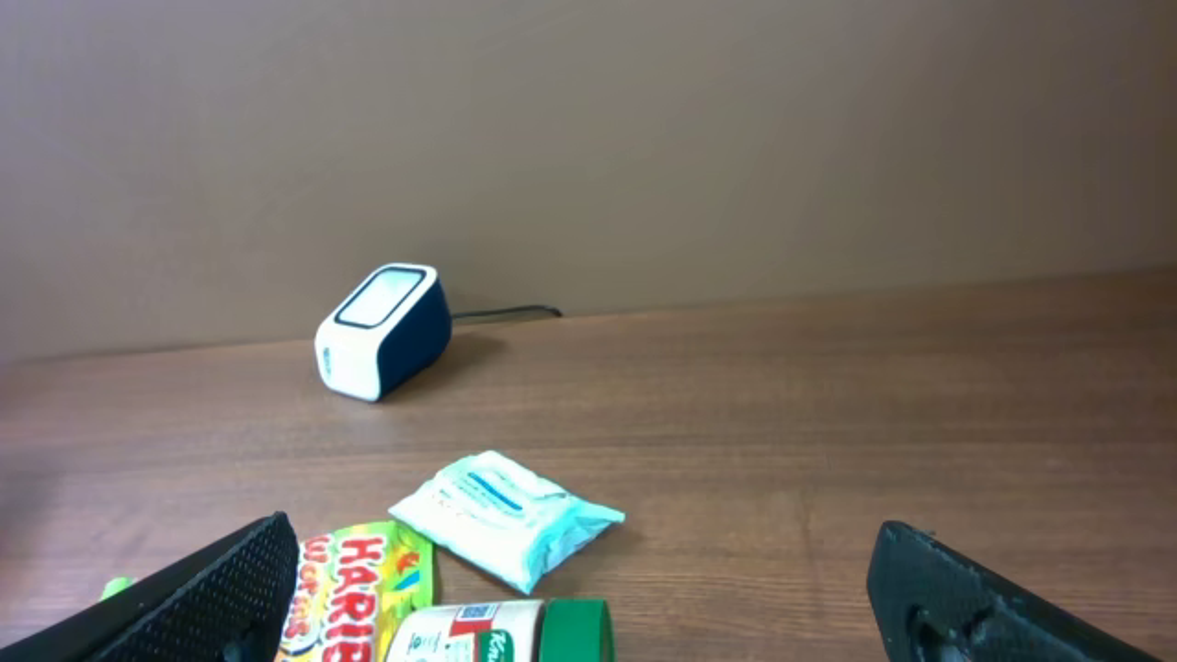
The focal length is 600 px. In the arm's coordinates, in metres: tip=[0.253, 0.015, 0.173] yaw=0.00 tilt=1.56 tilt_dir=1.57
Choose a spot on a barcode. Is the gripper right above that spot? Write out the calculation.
Barcode: at (475, 613)
Spot straight below the gripper: below the picture
Error right in the picture ≈ -0.060 m
Error up in the picture ≈ 0.093 m
Picture right, in the arm's axes = (cos(yaw), sin(yaw)) = (cos(0.00), sin(0.00)) = (1.000, 0.000)
Picture up, in the arm's axes = (-sin(yaw), cos(yaw)) = (0.000, 1.000)
Move = error right · picture right + error up · picture up = -0.060 · (1.000, 0.000) + 0.093 · (0.000, 1.000) = (-0.060, 0.093) m
New position = tip + move = (0.253, 0.015) + (-0.060, 0.093) = (0.193, 0.108) m
Length of the move = √((-0.060)² + 0.093²) = 0.111 m
Lined up (within 0.02 m)? 0.111 ≥ 0.02, so no
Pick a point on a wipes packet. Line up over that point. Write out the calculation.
Wipes packet: at (491, 512)
Spot straight below the gripper: below the picture
Error right in the picture ≈ -0.076 m
Error up in the picture ≈ 0.197 m
Picture right, in the arm's axes = (cos(yaw), sin(yaw)) = (cos(0.00), sin(0.00)) = (1.000, 0.000)
Picture up, in the arm's axes = (-sin(yaw), cos(yaw)) = (0.000, 1.000)
Move = error right · picture right + error up · picture up = -0.076 · (1.000, 0.000) + 0.197 · (0.000, 1.000) = (-0.076, 0.197) m
New position = tip + move = (0.253, 0.015) + (-0.076, 0.197) = (0.177, 0.212) m
Length of the move = √((-0.076)² + 0.197²) = 0.211 m
Lined up before the move (within 0.02 m)? 0.211 ≥ 0.02, so no
